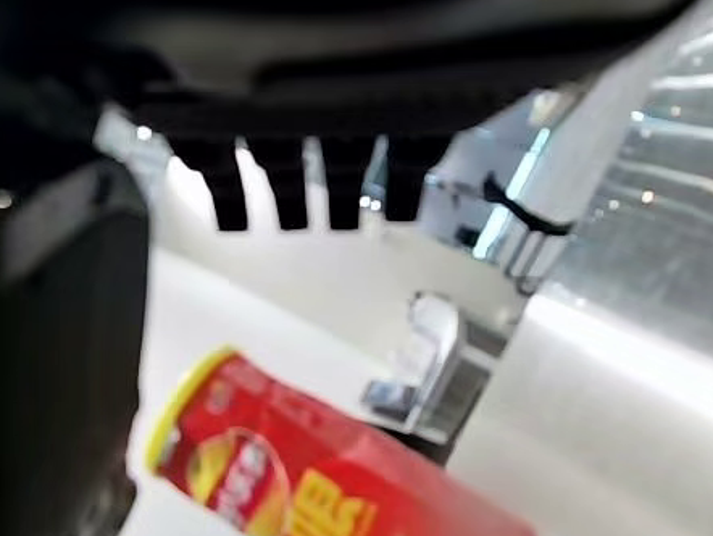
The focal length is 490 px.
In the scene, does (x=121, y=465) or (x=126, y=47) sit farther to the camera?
(x=121, y=465)

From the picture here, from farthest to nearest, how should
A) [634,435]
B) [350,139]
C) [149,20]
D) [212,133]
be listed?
1. [634,435]
2. [350,139]
3. [212,133]
4. [149,20]

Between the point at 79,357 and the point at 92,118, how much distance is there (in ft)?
0.115

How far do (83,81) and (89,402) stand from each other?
4.8 centimetres

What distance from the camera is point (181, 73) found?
0.058m

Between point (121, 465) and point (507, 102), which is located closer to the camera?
point (507, 102)

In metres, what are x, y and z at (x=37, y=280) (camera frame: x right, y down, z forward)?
(-0.040, 0.001, 0.059)

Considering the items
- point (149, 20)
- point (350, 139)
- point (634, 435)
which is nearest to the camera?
point (149, 20)

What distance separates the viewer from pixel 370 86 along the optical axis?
2.38 inches

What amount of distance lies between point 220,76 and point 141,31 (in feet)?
0.033

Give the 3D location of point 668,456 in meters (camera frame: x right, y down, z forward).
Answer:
(0.170, 0.102, 0.283)

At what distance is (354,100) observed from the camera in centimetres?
6.4

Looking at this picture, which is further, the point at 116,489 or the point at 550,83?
the point at 116,489

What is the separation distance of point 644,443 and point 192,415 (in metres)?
0.264

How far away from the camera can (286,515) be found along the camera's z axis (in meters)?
0.197

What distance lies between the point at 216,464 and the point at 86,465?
0.135 metres

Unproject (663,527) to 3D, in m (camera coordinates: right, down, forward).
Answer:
(0.150, 0.127, 0.256)

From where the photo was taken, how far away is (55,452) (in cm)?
6.9

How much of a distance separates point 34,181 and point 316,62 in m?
0.038

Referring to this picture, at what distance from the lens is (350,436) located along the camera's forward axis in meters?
0.211

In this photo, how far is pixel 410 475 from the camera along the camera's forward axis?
20.5cm

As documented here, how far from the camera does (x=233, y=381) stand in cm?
21.6

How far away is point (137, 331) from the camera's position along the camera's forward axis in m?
0.085
